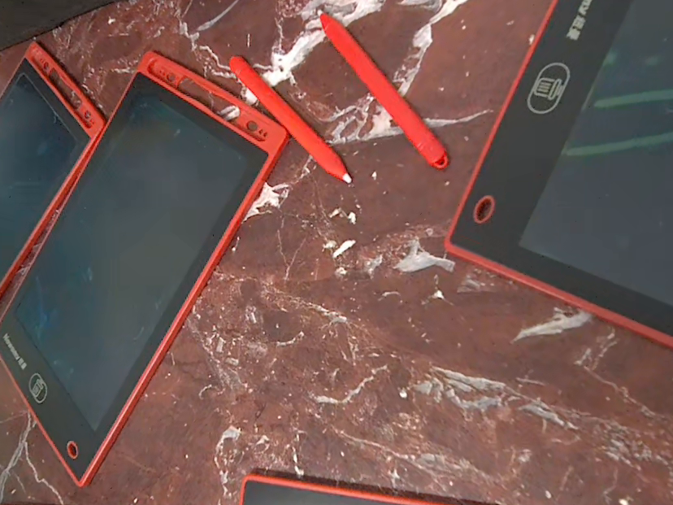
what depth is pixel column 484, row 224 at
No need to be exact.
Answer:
Approximately 0.23 meters.
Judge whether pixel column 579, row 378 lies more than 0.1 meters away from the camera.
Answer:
Yep
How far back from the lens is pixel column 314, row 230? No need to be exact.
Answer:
That's 0.27 meters.
